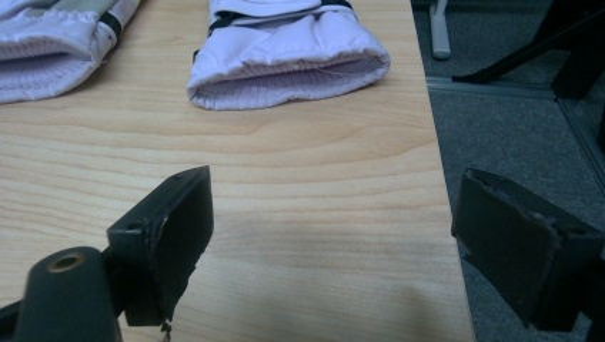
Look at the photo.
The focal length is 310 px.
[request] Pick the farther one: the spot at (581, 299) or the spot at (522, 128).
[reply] The spot at (522, 128).
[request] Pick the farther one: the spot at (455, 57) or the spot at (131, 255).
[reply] The spot at (455, 57).
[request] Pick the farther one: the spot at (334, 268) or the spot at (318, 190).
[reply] The spot at (318, 190).
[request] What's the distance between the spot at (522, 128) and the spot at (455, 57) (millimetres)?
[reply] About 462 mm.
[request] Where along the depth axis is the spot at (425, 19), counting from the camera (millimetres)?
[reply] About 1562 mm.
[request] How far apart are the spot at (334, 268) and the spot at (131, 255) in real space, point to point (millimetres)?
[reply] About 76 mm.
